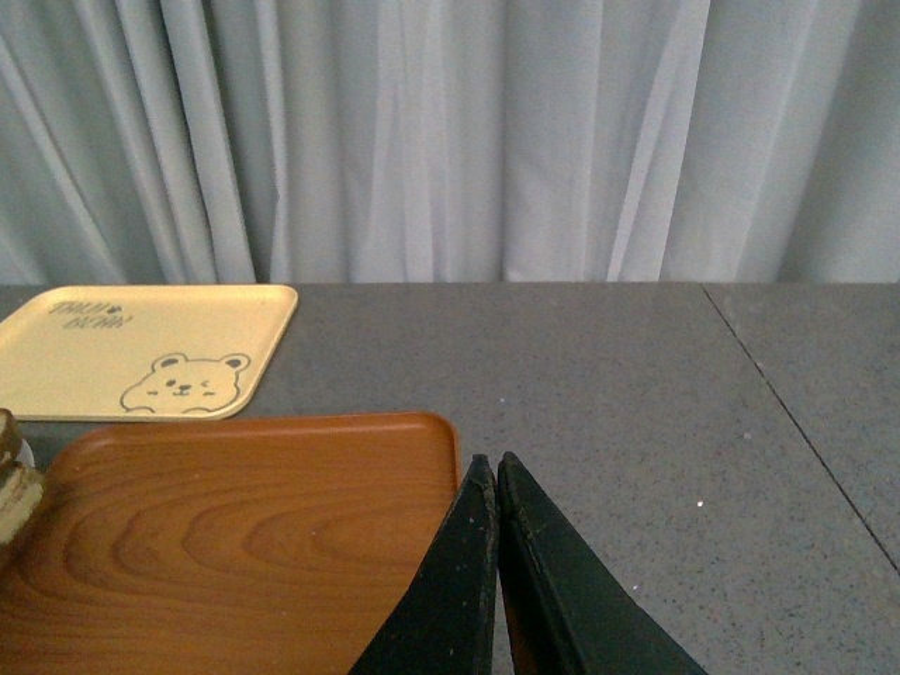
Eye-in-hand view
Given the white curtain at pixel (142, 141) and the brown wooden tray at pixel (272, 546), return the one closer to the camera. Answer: brown wooden tray
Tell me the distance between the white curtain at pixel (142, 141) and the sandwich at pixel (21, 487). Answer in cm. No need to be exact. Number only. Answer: 39
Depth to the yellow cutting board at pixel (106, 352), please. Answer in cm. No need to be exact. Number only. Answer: 56
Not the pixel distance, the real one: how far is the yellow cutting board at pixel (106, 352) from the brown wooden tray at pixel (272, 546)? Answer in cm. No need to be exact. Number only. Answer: 33
